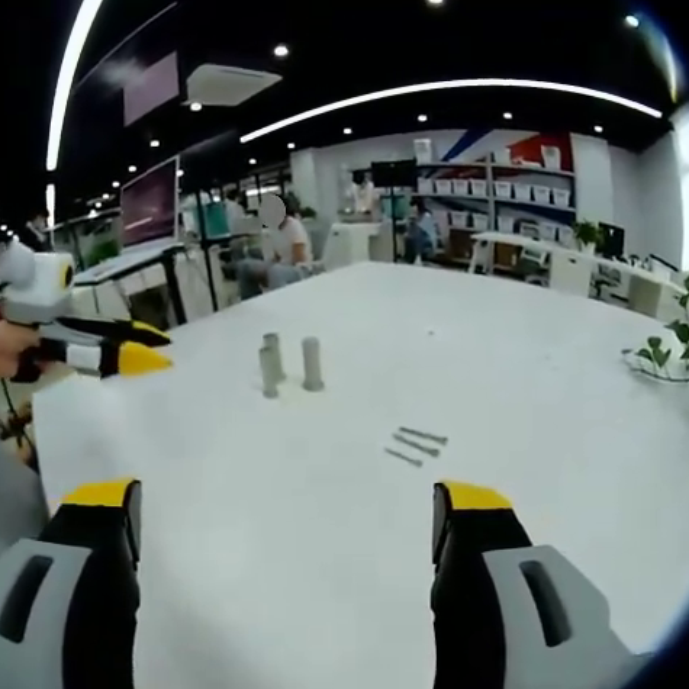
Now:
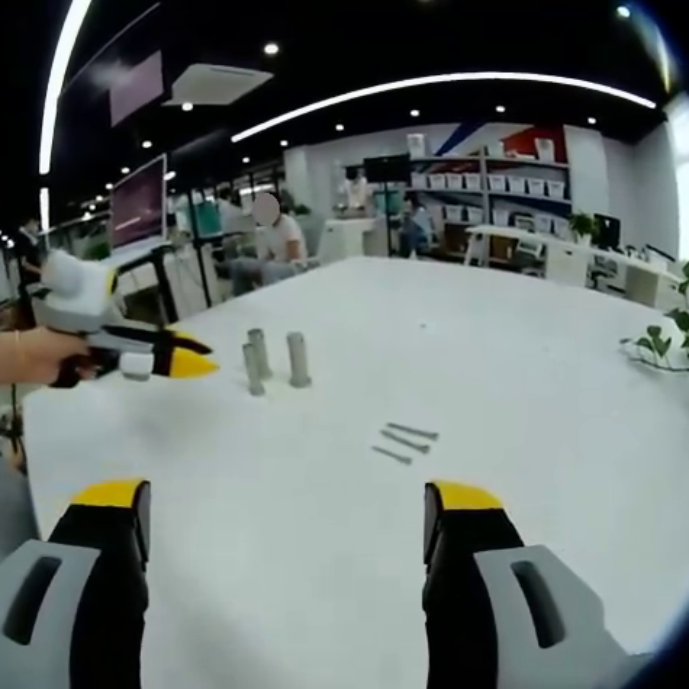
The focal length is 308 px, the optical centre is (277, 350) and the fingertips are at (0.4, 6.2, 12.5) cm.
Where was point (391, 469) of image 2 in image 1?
[401, 471]
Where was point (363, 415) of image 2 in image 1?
[374, 419]
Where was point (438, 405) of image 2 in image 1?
[446, 409]
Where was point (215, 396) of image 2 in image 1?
[230, 398]
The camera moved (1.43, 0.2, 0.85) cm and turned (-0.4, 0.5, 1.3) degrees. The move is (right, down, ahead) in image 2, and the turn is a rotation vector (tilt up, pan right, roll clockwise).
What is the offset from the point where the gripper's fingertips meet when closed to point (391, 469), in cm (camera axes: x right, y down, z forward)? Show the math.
Same point in image 1: (401, 471)
Lens distortion: too large to triangulate
Estimated depth ~ 23.1 cm
Right of the camera ~ 9.5 cm
Down from the camera ~ 10.0 cm
Offset = (right, down, depth) - fingertips = (9.5, 10.0, 23.1) - (0.4, 6.2, 12.5) = (9.1, 3.8, 10.6) cm
Between the fingers? no
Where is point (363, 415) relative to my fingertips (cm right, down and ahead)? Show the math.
Same point in image 1: (374, 419)
Lens distortion: small
Without the rotation = (374, 419) rotated by (0.4, -0.5, -1.3) degrees = (372, 414)
Shift in x = 372 - 363 = 9 px, too small to triangulate
Estimated depth ~ 30.2 cm
Right of the camera ~ 8.8 cm
Down from the camera ~ 6.7 cm
Offset = (right, down, depth) - fingertips = (8.8, 6.7, 30.2) - (0.4, 6.2, 12.5) = (8.4, 0.5, 17.7) cm
Between the fingers? no
